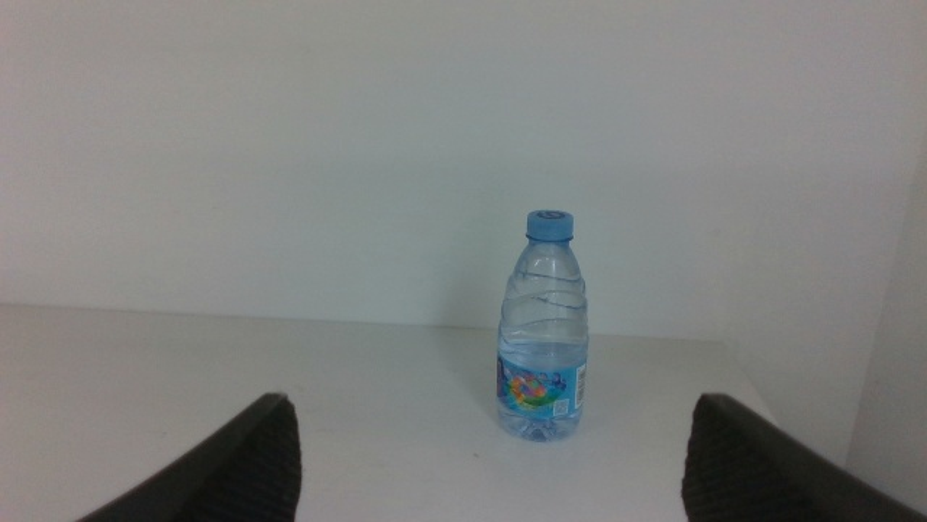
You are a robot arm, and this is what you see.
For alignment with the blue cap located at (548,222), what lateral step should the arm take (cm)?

4.9 centimetres to the right

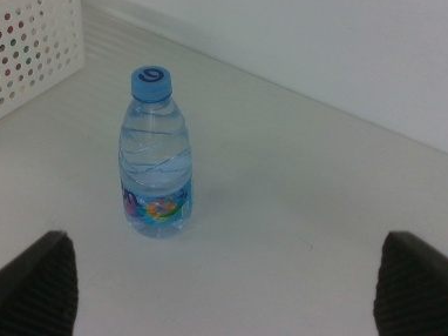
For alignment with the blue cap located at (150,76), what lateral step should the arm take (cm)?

4.7 centimetres to the left

